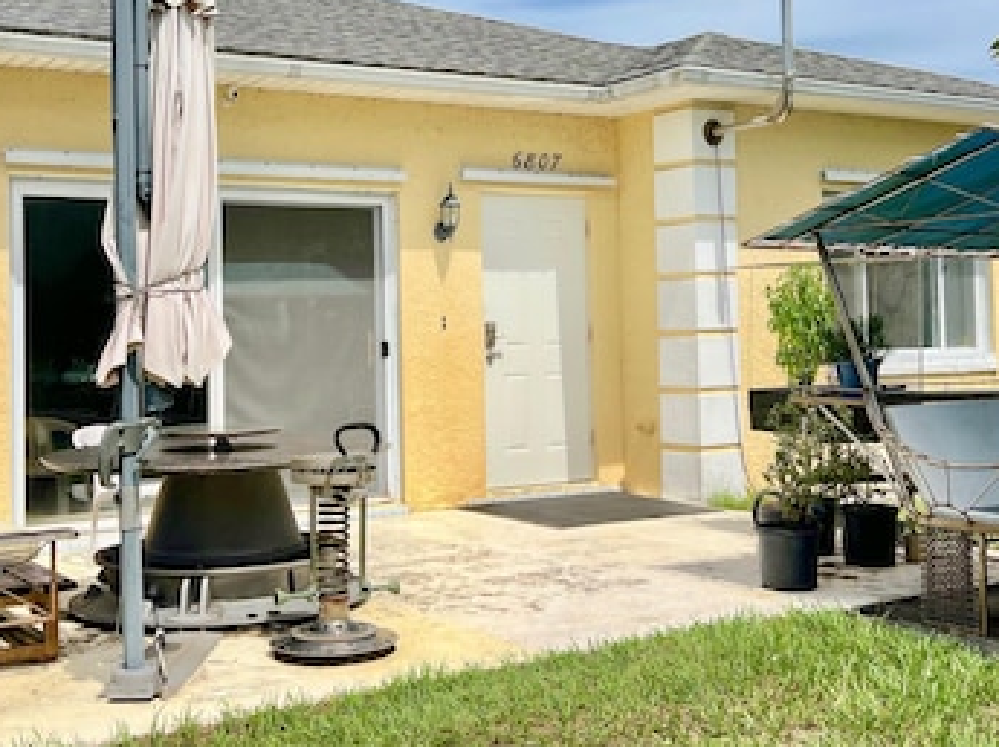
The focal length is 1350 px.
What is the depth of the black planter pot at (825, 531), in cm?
823.4
